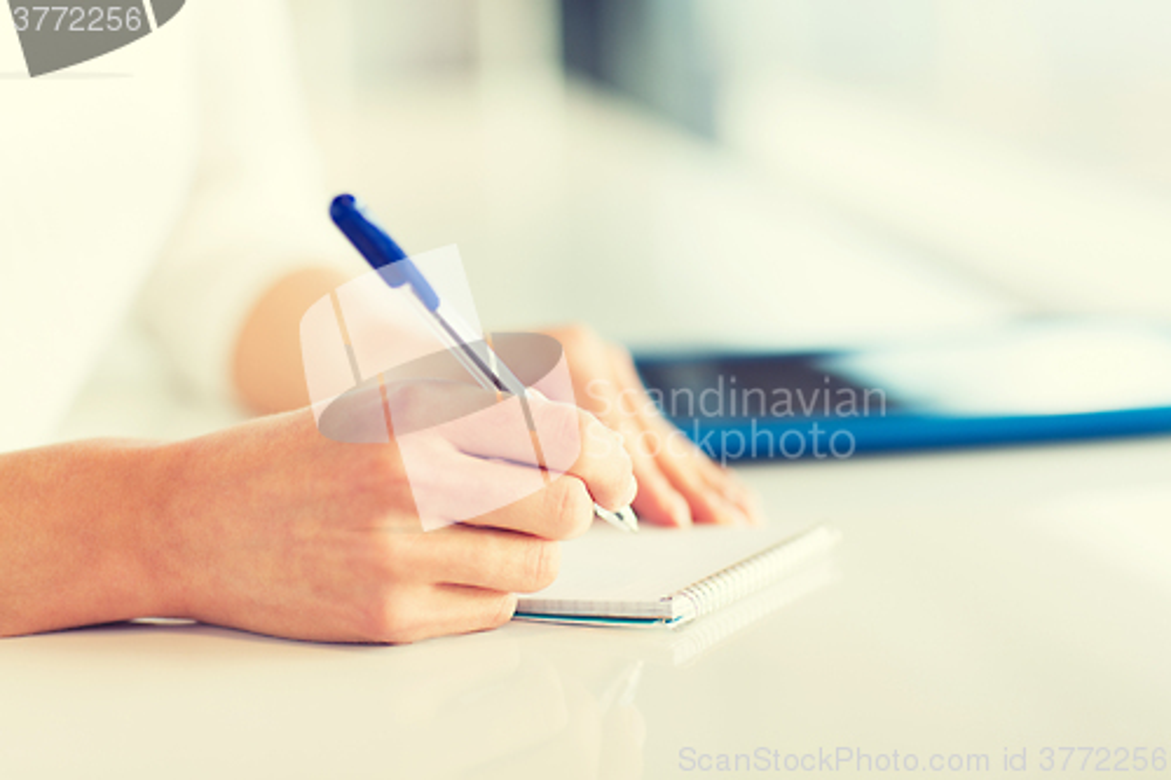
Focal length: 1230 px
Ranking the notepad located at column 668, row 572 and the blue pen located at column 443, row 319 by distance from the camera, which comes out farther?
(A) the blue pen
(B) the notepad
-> (B) the notepad
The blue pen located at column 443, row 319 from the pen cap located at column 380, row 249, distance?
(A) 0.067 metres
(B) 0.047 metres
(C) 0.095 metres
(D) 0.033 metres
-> (D) 0.033 metres
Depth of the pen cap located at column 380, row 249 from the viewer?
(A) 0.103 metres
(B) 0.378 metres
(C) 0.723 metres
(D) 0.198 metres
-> (B) 0.378 metres
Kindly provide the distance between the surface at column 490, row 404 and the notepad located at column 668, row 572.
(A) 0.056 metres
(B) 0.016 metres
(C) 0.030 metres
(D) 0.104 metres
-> (D) 0.104 metres
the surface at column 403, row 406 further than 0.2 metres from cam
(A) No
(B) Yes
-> (B) Yes
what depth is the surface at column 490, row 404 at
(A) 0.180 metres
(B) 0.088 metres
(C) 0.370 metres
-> (C) 0.370 metres
